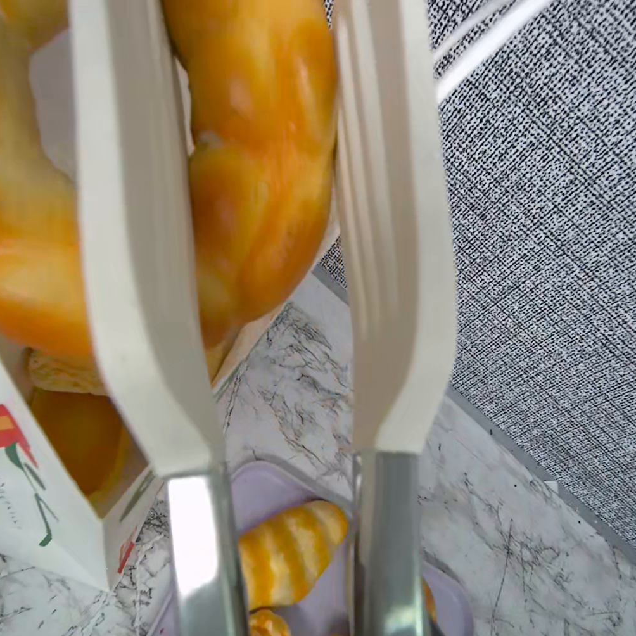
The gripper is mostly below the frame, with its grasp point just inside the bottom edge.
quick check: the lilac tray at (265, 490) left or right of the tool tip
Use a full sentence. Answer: To reach the lilac tray, the hand has to go left.
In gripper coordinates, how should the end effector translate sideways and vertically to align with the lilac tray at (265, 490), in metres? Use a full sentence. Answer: The in-plane displacement from the gripper axis to the lilac tray at (265, 490) amounts to 0.039 m left and 0.174 m down.
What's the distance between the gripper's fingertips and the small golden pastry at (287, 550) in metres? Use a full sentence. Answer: The Euclidean distance from the gripper fingertips to the small golden pastry at (287, 550) is 0.245 m.
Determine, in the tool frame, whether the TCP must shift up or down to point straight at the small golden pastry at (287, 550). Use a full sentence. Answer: For pointing at the small golden pastry at (287, 550), the required vertical shift in the gripper's frame is down.
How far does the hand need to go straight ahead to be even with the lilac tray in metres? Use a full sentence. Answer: Measured along the approach axis, the fingertips are short of the lilac tray by 0.226 m.
